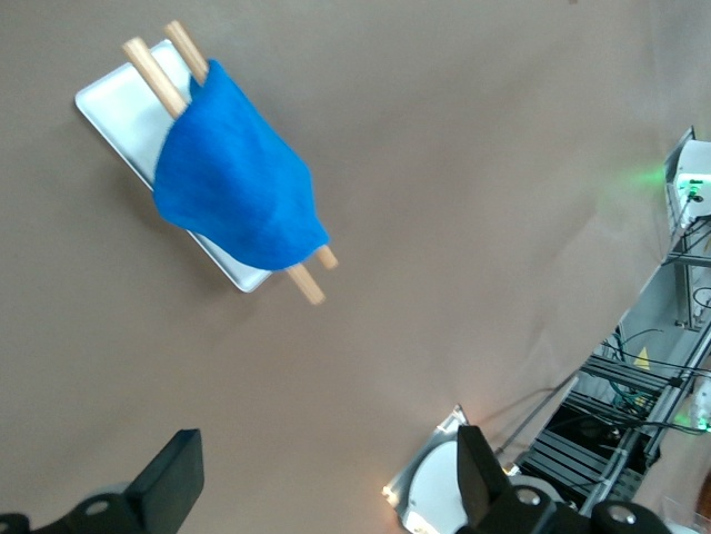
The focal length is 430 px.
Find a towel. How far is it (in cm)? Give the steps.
Pixel: (233, 184)
Edge pixels: (175, 122), (296, 263)
Size in the image = √((296 − 175)² + (263 − 122)²) = 186 px
Actual size ≈ 14.0 cm
Distance from the camera = focal length × actual size ÷ size in the image = 430 × 14.0 ÷ 186 = 32.4 cm
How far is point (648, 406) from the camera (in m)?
1.554
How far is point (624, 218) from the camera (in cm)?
99.4
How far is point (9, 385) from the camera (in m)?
0.378
